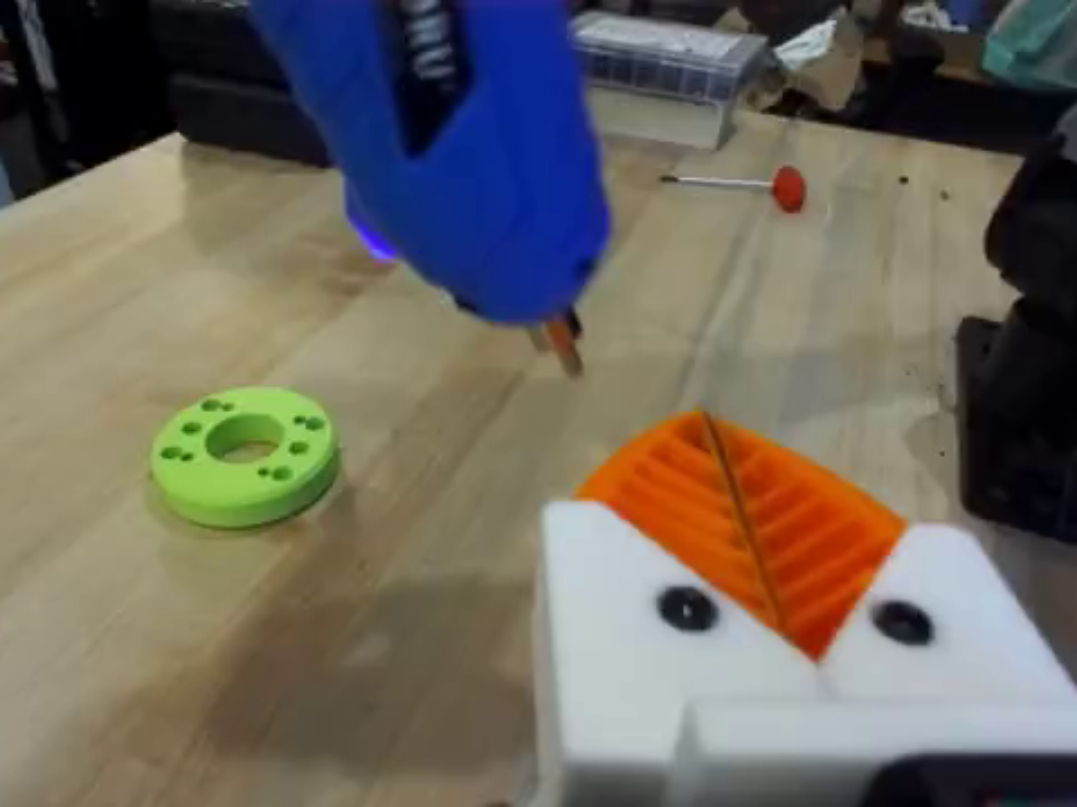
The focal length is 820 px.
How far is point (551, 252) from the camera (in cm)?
14.8
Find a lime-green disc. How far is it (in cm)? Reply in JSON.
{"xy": [246, 448], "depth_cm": 42.6}
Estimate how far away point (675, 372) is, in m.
0.503
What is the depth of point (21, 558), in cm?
36.5
